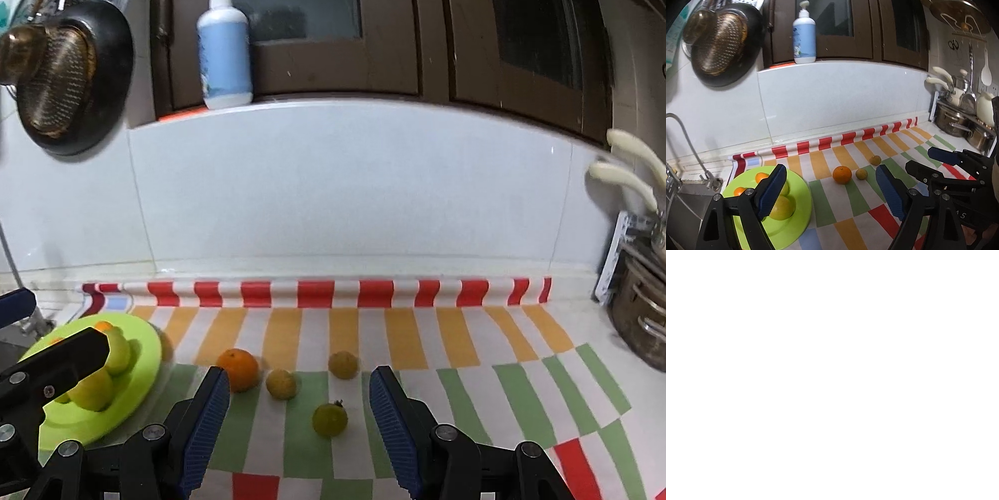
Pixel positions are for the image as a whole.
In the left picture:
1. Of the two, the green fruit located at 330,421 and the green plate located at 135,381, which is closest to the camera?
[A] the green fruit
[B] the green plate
[A] the green fruit
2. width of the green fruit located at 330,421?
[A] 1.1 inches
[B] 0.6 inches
[A] 1.1 inches
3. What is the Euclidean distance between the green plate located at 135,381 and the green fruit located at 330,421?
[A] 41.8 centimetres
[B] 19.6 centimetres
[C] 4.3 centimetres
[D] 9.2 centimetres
[B] 19.6 centimetres
